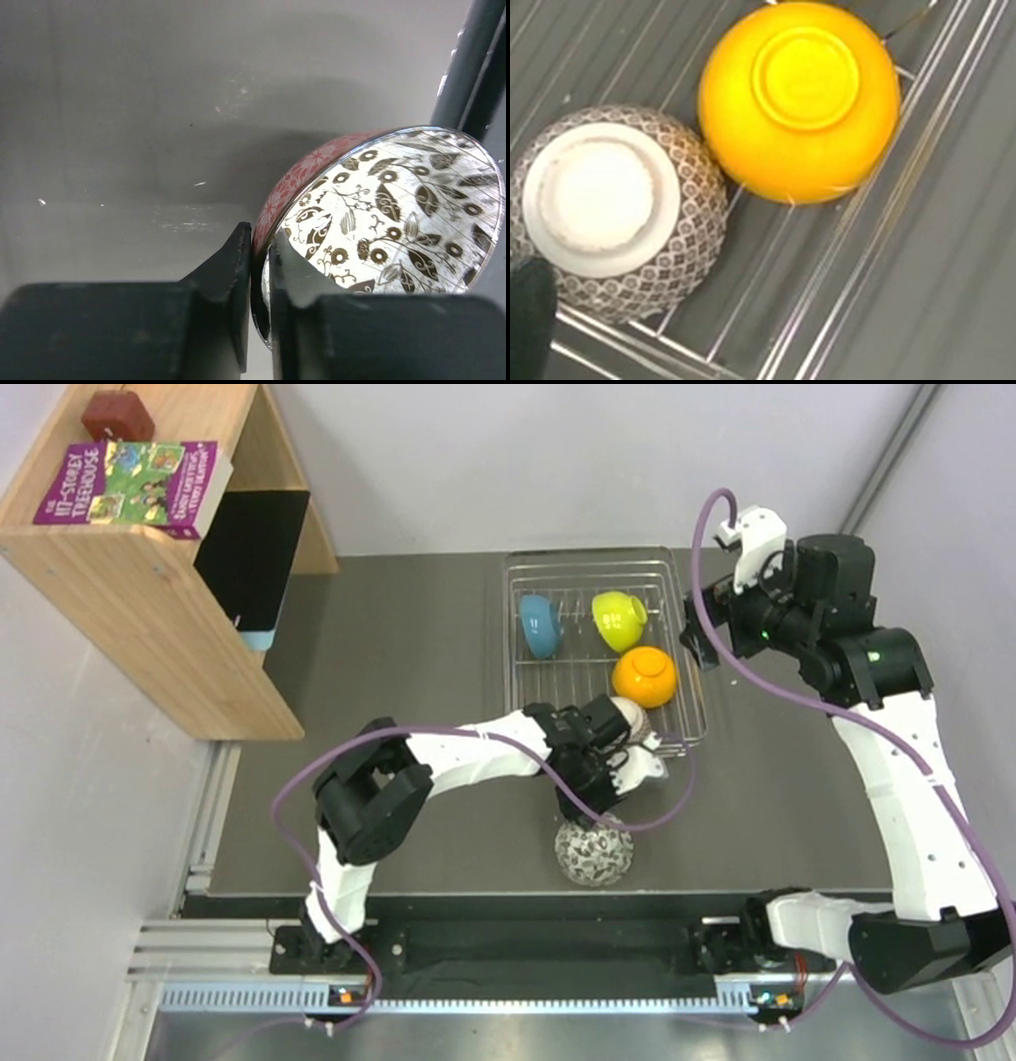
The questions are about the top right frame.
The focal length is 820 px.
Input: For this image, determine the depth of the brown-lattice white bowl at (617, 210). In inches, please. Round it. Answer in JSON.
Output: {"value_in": 15}
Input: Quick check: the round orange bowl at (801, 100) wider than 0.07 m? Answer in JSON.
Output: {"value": true}
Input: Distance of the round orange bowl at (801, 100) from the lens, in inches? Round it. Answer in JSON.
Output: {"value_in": 16}
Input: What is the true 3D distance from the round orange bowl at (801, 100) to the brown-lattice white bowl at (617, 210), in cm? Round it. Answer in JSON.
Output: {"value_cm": 10}
